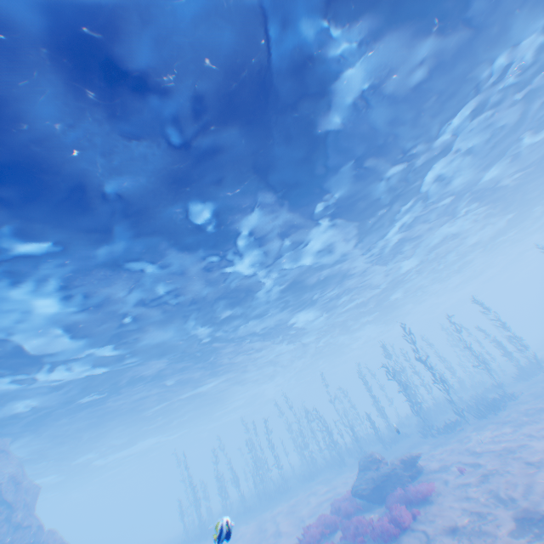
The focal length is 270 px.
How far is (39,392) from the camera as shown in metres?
16.7

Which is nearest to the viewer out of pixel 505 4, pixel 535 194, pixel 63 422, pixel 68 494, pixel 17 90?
pixel 17 90

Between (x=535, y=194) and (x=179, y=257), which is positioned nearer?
(x=179, y=257)

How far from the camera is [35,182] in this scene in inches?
289

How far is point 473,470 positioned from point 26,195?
1976 cm

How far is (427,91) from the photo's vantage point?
10.4 m

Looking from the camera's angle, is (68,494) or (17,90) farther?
(68,494)

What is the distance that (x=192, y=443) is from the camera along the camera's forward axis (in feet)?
250

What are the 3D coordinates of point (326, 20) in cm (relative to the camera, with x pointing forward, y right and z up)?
(714, 144, 659)

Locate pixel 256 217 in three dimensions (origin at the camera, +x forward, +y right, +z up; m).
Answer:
(12.10, -0.70, 2.44)

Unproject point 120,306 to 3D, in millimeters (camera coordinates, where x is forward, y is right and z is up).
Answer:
(13195, -7361, -1670)

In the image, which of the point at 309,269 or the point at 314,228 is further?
the point at 309,269

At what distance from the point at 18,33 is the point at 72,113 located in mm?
1515

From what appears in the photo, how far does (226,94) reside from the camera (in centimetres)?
757

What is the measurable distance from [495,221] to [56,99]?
1367 inches

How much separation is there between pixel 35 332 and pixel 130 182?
9102 mm

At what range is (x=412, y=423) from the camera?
28.6 meters

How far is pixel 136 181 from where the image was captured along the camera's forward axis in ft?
27.9

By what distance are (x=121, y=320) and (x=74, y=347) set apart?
2951 millimetres

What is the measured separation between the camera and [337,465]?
26.3 m

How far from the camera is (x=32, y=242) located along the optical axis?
8.70 metres

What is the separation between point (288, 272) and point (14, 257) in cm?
1292

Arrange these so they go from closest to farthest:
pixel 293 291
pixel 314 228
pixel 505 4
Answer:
pixel 505 4 < pixel 314 228 < pixel 293 291
